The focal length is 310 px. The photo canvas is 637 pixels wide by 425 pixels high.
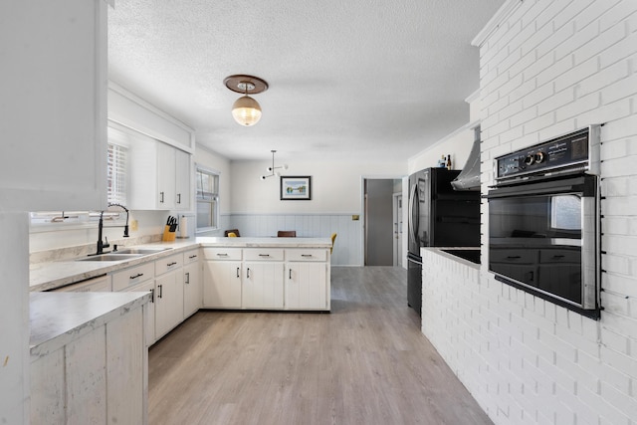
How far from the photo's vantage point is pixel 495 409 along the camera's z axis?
175cm

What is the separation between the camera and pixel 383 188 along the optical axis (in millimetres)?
7504

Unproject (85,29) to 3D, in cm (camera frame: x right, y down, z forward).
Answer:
(-57, -45, 75)

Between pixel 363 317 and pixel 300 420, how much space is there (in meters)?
1.83

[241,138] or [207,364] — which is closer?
[207,364]

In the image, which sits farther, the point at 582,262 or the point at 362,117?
the point at 362,117

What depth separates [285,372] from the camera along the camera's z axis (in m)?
2.31

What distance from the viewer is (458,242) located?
3.31 metres

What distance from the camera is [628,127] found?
1.01 metres

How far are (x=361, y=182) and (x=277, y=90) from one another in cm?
406

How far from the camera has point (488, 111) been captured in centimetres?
192

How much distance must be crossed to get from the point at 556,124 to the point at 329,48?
1428 millimetres

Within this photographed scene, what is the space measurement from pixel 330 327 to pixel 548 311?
2171 millimetres

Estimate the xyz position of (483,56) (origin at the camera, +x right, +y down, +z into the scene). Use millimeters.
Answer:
(1068, -1013, 1995)

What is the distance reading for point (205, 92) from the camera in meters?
2.84

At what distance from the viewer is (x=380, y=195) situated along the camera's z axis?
7.51 meters

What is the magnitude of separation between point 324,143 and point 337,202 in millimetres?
1934

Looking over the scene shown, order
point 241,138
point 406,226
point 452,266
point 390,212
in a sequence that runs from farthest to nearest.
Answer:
point 390,212 → point 406,226 → point 241,138 → point 452,266

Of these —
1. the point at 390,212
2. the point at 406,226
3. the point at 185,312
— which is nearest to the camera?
the point at 185,312

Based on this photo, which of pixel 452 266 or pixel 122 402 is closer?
pixel 122 402

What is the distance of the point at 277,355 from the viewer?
258 cm

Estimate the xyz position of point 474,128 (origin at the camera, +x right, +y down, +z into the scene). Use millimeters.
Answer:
(1545, -829, 3053)

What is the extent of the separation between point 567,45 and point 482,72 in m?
0.77
